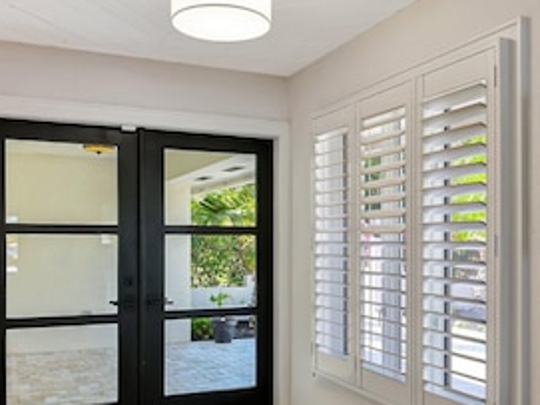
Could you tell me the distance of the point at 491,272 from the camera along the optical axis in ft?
8.00

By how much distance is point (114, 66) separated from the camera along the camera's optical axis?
3976mm

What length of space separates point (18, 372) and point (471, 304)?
2.64 m

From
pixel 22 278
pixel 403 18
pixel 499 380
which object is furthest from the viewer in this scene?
pixel 22 278

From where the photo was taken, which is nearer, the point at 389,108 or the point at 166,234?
the point at 389,108

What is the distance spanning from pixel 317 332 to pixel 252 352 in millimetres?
741

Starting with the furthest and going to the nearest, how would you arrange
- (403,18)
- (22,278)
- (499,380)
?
(22,278) → (403,18) → (499,380)

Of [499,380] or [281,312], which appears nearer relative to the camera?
[499,380]

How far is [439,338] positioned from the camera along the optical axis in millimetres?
2718

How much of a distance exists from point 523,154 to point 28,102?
270 centimetres

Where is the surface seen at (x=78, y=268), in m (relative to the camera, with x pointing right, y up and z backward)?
(-1.16, -0.41, -3.94)

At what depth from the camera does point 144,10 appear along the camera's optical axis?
3.17 m

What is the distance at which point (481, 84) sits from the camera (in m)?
2.54

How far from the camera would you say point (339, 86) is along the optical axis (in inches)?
147

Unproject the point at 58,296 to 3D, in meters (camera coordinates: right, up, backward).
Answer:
(-1.26, -0.57, -3.88)

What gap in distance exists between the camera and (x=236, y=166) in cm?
438

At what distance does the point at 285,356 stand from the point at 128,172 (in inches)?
62.5

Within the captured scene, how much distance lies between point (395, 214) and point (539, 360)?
100 cm

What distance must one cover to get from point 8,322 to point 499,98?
2.92m

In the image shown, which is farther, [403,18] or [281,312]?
[281,312]

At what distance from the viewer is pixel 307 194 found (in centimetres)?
404

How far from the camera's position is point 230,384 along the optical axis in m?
4.27

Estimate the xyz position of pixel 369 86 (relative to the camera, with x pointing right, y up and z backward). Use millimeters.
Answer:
(523, 596, -3393)
